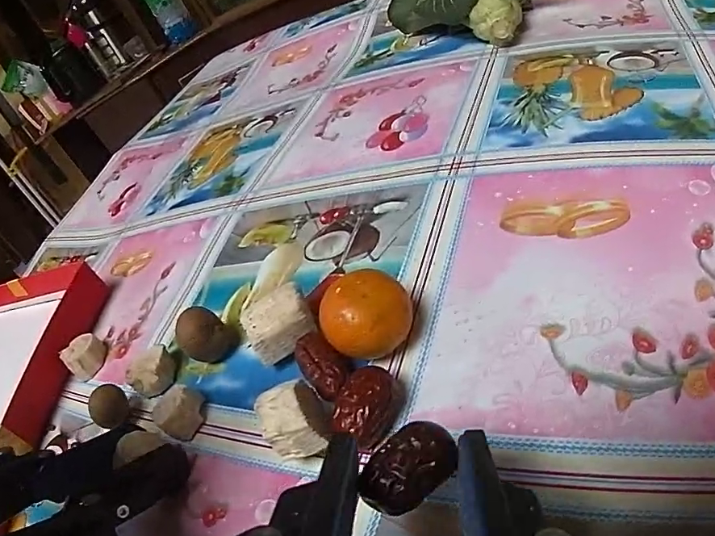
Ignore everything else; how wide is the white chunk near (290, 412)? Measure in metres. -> I'd put it at 0.021 metres.
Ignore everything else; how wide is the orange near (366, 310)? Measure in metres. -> I'd put it at 0.031 metres.
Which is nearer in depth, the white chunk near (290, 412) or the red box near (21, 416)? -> It's the white chunk.
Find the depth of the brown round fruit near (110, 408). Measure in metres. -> The brown round fruit near (110, 408) sits about 0.203 metres away.
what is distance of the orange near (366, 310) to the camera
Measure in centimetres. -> It's 16.5 centimetres away.
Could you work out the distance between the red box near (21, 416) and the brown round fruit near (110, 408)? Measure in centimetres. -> Straight line: 8.4 centimetres.
